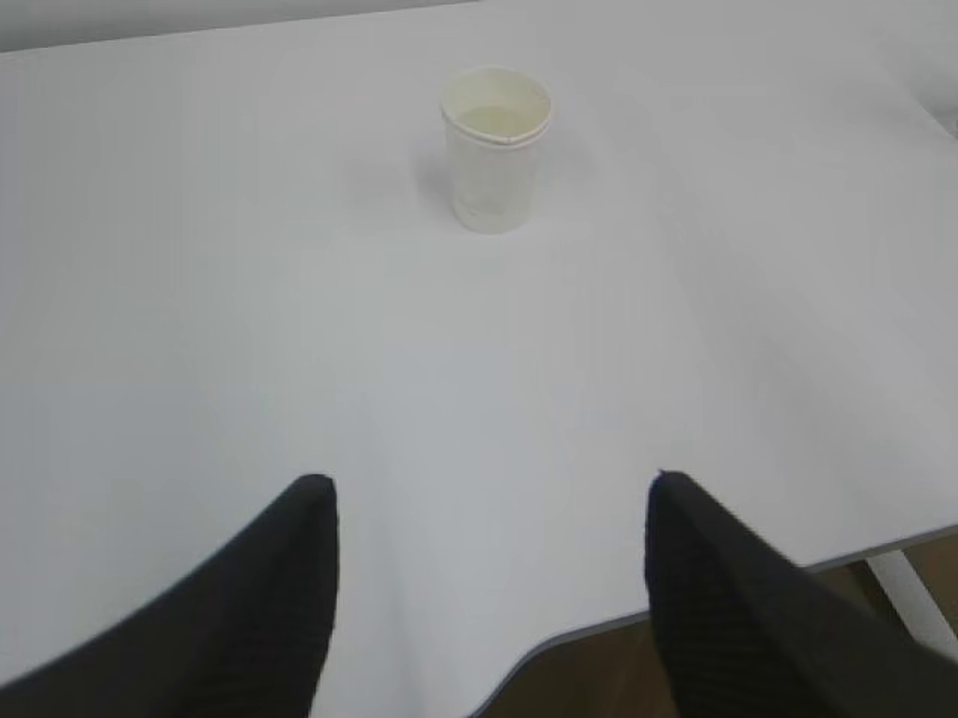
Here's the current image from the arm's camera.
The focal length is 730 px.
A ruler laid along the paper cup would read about eleven centimetres.
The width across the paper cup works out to six centimetres.
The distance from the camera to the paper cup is forty-four centimetres.
